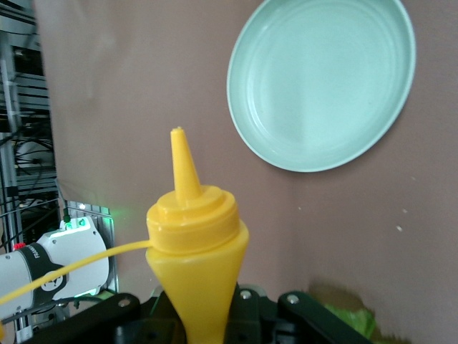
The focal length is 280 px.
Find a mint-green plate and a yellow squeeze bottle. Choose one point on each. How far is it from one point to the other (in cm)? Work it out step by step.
Mint-green plate: pixel (320, 75), depth: about 30.0 cm
Yellow squeeze bottle: pixel (197, 232), depth: about 10.3 cm
Difference in the image plane: about 16.8 cm
Depth difference = 30.0 - 10.3 = 19.7 cm
Total distance = sqrt(difference in the image plane^2 + depth difference^2) = sqrt(16.8^2 + 19.7^2) = 25.9 cm
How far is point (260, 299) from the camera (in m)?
0.115
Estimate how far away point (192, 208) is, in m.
0.106
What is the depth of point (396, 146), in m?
0.267
